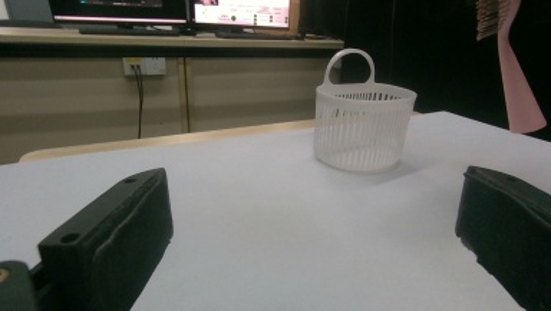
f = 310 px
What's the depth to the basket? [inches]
14.2
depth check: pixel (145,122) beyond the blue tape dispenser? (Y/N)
can't see any blue tape dispenser
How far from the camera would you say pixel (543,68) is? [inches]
32.6
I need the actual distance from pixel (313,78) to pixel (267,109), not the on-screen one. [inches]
12.4
